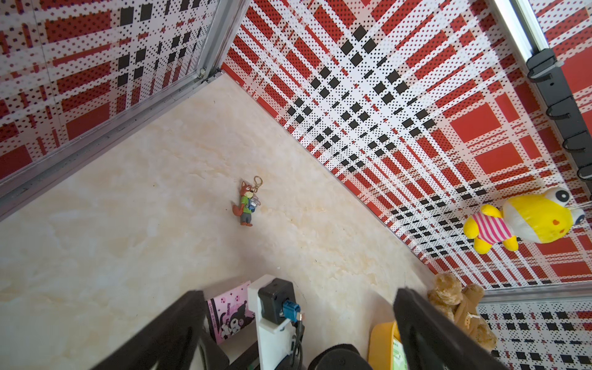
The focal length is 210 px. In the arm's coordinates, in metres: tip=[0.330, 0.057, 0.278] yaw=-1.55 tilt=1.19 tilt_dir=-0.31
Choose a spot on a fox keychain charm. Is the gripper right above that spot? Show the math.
Fox keychain charm: pixel (243, 211)
Where the gripper would land: (170, 323)
Gap right in the image: about 0.066 m
Gap up in the image: about 0.164 m
Image right, in the arm's axes = (cos(yaw), sin(yaw)) = (cos(-1.55), sin(-1.55)) = (0.021, -1.000)
Image up, in the arm's axes = (-sin(yaw), cos(yaw)) = (1.000, 0.021)
Move = gap right * image right + gap up * image up = 0.066 * (0.021, -1.000) + 0.164 * (1.000, 0.021) = (0.165, -0.063) m
New position = tip + move = (0.330, 0.057) + (0.165, -0.063) = (0.495, -0.006) m
Distance to move = sqrt(0.165^2 + (-0.063)^2) = 0.177 m
Lined up (within 0.02 m)? 0.177 >= 0.02, so no
